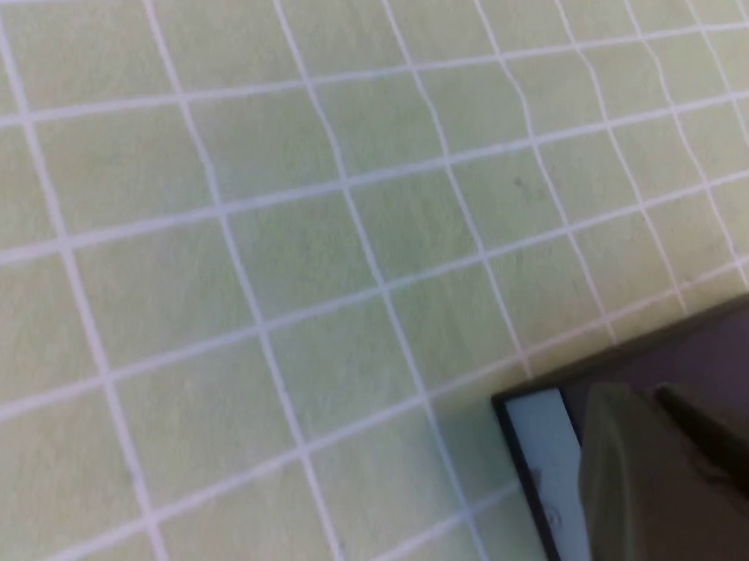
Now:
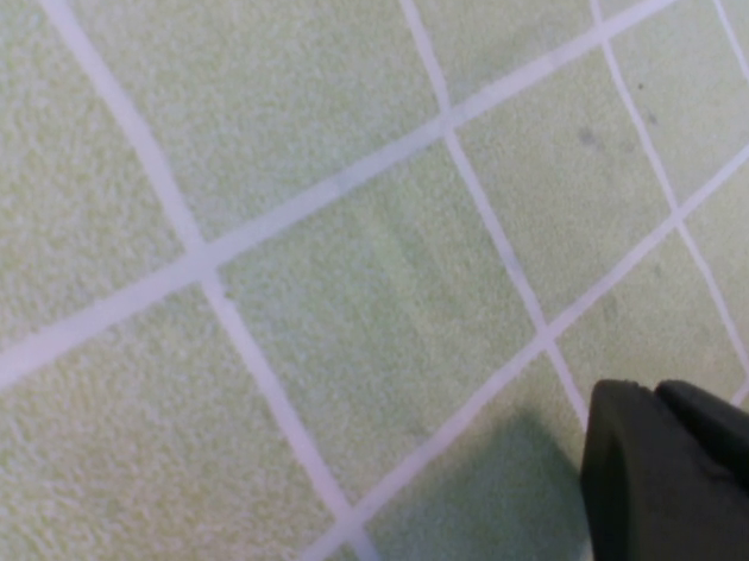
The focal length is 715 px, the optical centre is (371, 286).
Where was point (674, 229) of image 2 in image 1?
[565, 234]
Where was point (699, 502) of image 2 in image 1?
on the gripper
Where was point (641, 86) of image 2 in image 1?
[554, 167]
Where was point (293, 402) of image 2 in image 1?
[367, 239]
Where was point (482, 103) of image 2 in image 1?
[464, 158]
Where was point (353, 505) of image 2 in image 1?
[384, 282]
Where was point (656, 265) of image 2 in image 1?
[550, 246]
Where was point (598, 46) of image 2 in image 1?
[530, 146]
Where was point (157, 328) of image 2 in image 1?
[327, 200]
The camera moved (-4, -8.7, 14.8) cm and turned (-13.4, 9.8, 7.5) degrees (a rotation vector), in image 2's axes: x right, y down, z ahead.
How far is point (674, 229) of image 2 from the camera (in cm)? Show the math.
In image 1: (565, 234)
Lens distortion: small
Corrected for the turn = (565, 234) rotated by (13.4, -9.8, -7.5) degrees = (425, 46)
Shift in x = 425 - 674 = -249 px
Pixels from centre = 425 - 371 = 54 px
Depth = (focal length * move right - pixels from centre * move ahead) / shift = (715 * (-4) - 54 * 14.8) / (-249) = (-2860 - 799.2) / (-249) = -3659.2 / (-249) = 14.7 cm
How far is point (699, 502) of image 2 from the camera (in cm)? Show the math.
In image 1: it moves with the camera, so can't triangulate
Depth ~ 8.1 cm
